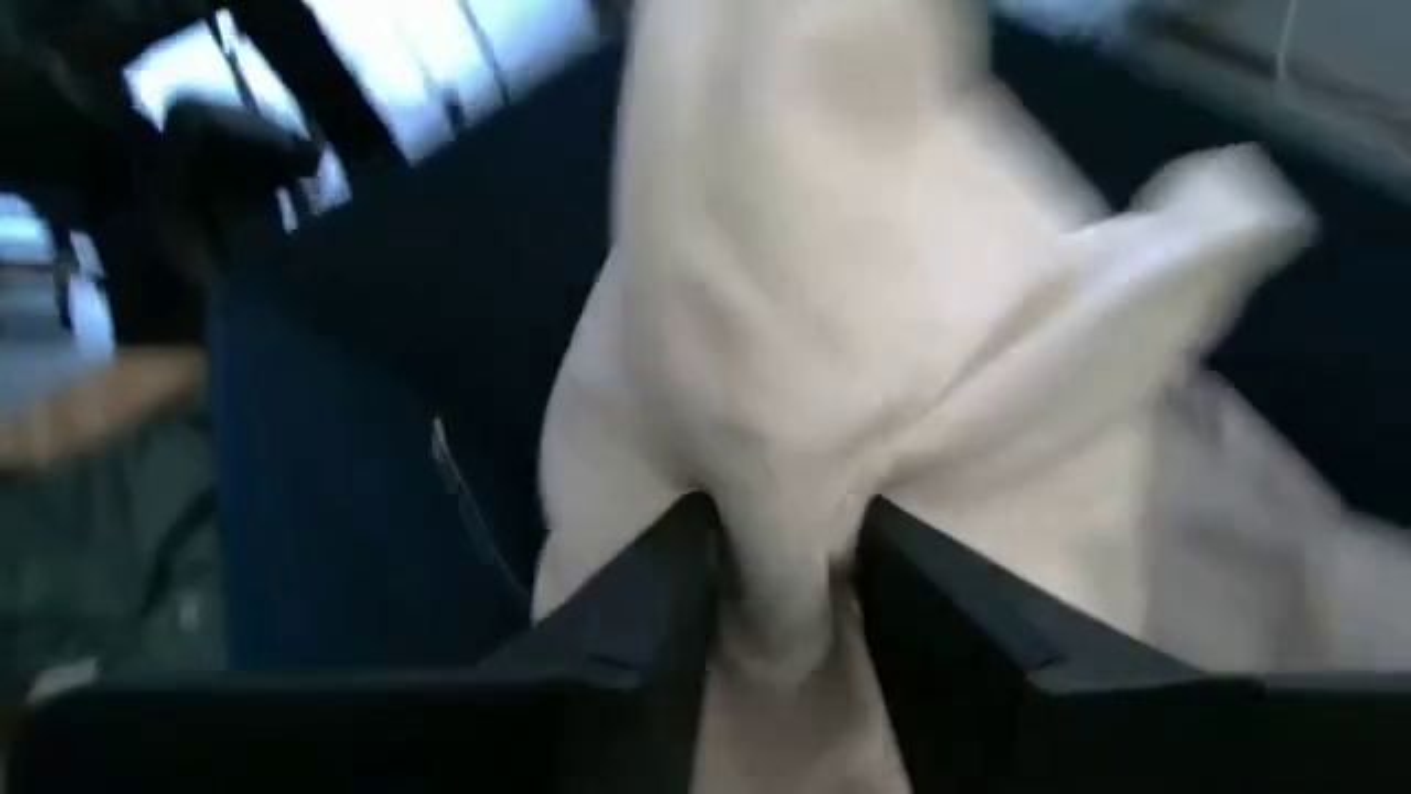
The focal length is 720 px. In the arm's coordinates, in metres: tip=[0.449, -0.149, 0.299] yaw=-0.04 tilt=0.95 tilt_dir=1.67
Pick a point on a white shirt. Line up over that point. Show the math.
White shirt: at (783, 541)
Going straight down, the gripper lands at: (781, 521)
Gap right in the picture: about 0.001 m
Gap up in the picture: about -0.008 m
Picture right, in the arm's axes = (cos(yaw), sin(yaw)) = (cos(-0.04), sin(-0.04)) = (0.999, -0.040)
Picture up, in the arm's axes = (-sin(yaw), cos(yaw)) = (0.040, 0.999)
Move = gap right * picture right + gap up * picture up = 0.001 * (0.999, -0.040) + (-0.008) * (0.040, 0.999) = (0.001, -0.008) m
New position = tip + move = (0.449, -0.149) + (0.001, -0.008) = (0.450, -0.157) m
Distance to move = sqrt(0.001^2 + (-0.008)^2) = 0.008 m
Already lined up (within 0.02 m)? 0.008 < 0.02, so yes
